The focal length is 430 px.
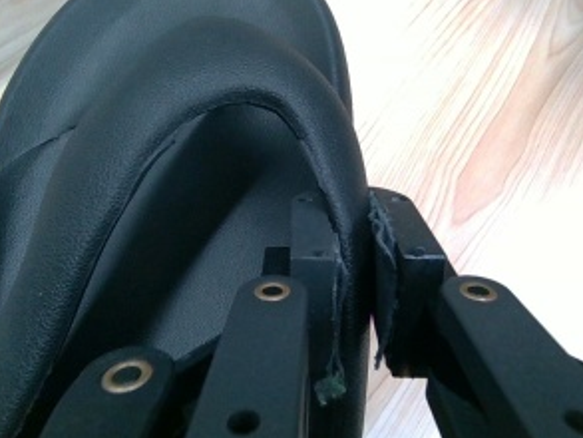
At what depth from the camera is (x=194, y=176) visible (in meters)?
0.131

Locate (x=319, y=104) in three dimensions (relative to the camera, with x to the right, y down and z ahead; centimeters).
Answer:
(0.6, -2.3, 8.7)

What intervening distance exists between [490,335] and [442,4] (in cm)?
23.3

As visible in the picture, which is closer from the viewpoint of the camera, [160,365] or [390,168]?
[160,365]

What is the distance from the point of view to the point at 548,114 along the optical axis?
0.755 feet

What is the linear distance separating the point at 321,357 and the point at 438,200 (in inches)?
5.64

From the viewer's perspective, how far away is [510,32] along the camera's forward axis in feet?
0.796

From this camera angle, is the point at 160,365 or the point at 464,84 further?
the point at 464,84

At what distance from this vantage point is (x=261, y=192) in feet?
0.438

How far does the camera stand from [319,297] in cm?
7.9

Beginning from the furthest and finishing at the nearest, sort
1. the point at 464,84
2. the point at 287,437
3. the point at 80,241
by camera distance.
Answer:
the point at 464,84 > the point at 80,241 > the point at 287,437

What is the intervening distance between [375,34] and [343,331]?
0.188 meters

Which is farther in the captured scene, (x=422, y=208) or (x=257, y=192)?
(x=422, y=208)

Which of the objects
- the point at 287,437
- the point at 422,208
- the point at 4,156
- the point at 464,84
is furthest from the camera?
the point at 464,84

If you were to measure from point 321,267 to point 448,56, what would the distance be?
0.198 meters

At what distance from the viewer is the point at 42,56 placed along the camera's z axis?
13.6 cm

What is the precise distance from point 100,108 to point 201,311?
68 mm

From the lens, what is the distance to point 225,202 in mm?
134

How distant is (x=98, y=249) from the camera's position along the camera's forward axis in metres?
0.080

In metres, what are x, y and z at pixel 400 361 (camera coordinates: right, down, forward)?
(0.020, 0.027, 0.080)

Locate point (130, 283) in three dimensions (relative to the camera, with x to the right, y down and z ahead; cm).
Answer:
(-4.6, 1.8, 12.4)

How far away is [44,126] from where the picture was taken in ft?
0.432

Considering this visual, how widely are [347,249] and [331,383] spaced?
0.086 feet
